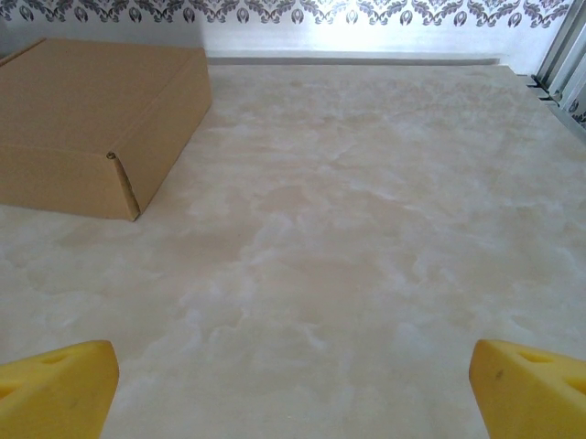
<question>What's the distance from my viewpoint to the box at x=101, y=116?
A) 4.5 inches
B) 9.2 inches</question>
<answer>B) 9.2 inches</answer>
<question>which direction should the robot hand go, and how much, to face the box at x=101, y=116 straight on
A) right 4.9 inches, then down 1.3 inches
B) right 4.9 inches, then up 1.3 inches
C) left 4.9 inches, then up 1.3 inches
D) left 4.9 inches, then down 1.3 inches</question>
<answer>C) left 4.9 inches, then up 1.3 inches</answer>
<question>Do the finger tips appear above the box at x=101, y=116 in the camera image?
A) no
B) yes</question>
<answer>A) no</answer>
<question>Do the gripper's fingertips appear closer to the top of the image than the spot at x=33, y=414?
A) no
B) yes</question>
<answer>B) yes</answer>
